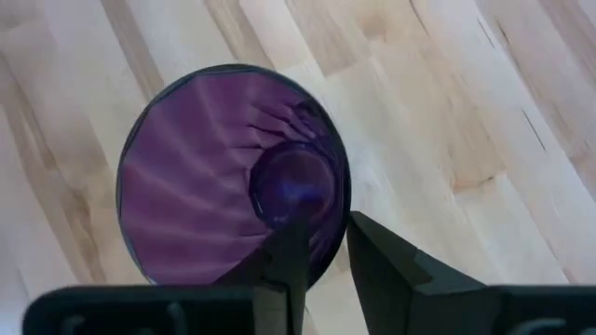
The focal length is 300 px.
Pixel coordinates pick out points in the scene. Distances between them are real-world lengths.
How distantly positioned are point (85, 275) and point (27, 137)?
115 mm

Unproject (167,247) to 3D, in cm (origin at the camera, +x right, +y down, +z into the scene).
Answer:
(-5.0, 2.9, 11.2)

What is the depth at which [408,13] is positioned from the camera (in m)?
0.236

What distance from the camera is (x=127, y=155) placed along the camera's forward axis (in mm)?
108

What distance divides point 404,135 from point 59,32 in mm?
282

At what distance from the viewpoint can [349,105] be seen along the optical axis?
0.750ft

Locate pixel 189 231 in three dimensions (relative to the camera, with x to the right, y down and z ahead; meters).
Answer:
(-0.042, 0.023, 0.114)

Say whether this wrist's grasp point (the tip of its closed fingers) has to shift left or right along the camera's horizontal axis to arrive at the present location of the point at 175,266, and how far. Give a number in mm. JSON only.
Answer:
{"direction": "left", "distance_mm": 57}

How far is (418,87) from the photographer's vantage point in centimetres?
22.9

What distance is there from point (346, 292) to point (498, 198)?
13.1cm

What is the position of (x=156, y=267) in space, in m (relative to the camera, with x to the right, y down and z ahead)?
(-0.052, 0.035, 0.109)

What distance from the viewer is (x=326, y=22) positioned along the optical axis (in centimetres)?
23.6

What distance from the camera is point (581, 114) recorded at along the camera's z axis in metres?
0.226

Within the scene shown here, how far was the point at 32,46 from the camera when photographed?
9.26 inches

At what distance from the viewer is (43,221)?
221 millimetres

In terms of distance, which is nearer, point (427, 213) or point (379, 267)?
point (379, 267)

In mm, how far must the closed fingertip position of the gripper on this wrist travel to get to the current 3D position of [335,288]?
124

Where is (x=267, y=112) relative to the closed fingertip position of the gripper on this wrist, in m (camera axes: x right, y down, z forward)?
(-0.022, -0.041, 0.004)

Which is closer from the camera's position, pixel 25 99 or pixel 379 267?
pixel 379 267

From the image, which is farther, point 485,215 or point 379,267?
point 485,215

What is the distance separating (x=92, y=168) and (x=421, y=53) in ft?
0.871

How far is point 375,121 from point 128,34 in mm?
204

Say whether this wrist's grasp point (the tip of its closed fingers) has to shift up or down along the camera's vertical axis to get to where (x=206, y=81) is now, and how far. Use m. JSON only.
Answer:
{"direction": "up", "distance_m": 0.051}

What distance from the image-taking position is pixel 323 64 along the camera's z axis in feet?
0.762

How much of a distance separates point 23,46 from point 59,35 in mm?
28
